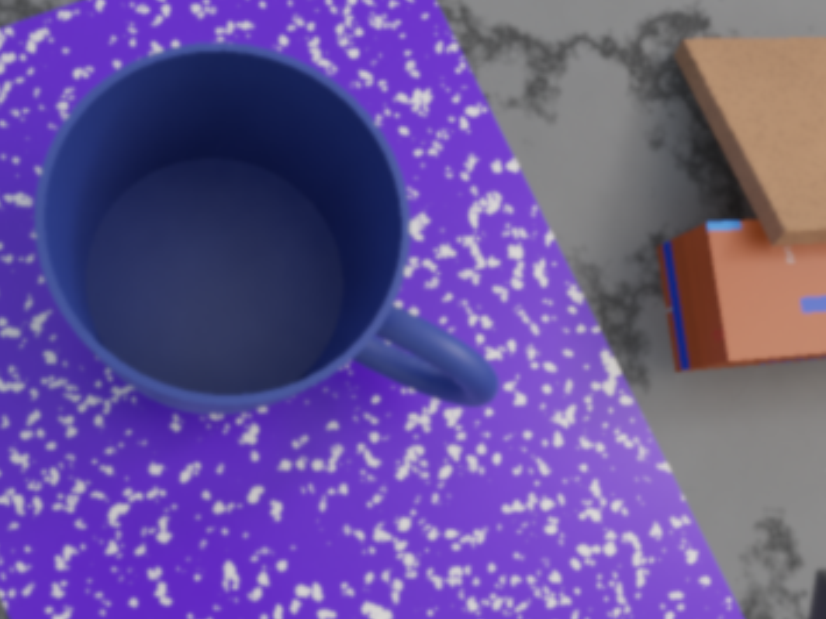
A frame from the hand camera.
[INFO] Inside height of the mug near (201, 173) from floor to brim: 2.9 in
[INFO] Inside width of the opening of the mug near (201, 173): 3.5 in
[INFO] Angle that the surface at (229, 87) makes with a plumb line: 1 deg
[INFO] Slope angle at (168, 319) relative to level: 0 deg
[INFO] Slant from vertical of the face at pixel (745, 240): 90 deg
